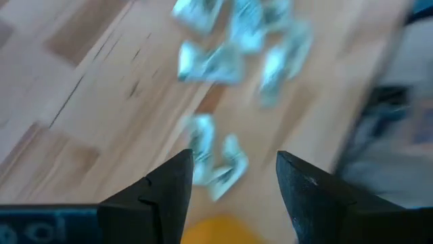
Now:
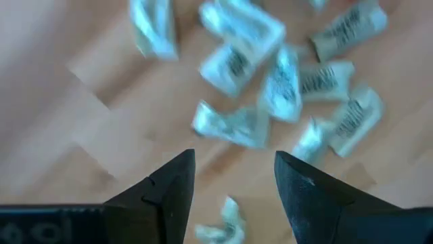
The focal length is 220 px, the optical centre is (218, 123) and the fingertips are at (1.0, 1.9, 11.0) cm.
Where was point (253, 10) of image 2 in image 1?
out of view
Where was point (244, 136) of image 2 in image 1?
[225, 73]
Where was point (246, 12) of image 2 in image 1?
out of view
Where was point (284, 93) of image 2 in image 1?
[248, 28]
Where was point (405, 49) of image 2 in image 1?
out of view
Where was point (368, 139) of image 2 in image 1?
[308, 58]
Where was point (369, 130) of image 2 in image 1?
[307, 52]
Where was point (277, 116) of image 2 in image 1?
[246, 50]
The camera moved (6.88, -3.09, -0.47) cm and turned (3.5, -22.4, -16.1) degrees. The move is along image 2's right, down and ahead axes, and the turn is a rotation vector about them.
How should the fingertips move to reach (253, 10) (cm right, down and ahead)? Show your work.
In image 1: out of view, so can't triangulate
Estimated depth ≈ 16.0 cm
Right of the camera = (x - centre x) · depth / focal length = (253 - 218) · 16.0 / 220 = 2.5 cm
Down from the camera = (y - centre y) · depth / focal length = (10 - 123) · 16.0 / 220 = -8.2 cm
Offset = (right, down, depth) - fingertips = (2.5, -8.2, 16.0) - (1.0, 1.9, 11.0) = (1.5, -10.1, 5.0) cm
Between the fingers? no
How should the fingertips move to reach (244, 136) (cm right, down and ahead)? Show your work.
In image 1: (225, 73)
Lens distortion: small
Corrected for the turn = (225, 73) rotated by (-3.5, 22.4, 16.1) degrees = (329, 100)
Parallax in x = 329 - 244 = 85 px
Pixels from centre = 329 - 218 = 111 px
Depth = (focal length · move right - pixels from centre · move ahead) / parallax = (220 · 6.88 - 111 · (-0.47)) / 85 = (1513.6 - (-52.17)) / 85 = 1565.77 / 85 = 18.4 cm
Right of the camera = (x - centre x) · depth / focal length = (244 - 218) · 18.4 / 220 = 2.2 cm
Down from the camera = (y - centre y) · depth / focal length = (136 - 123) · 18.4 / 220 = 1.1 cm
Offset = (right, down, depth) - fingertips = (2.2, 1.1, 18.4) - (1.0, 1.9, 11.0) = (1.2, -0.8, 7.4) cm
Between the fingers? no
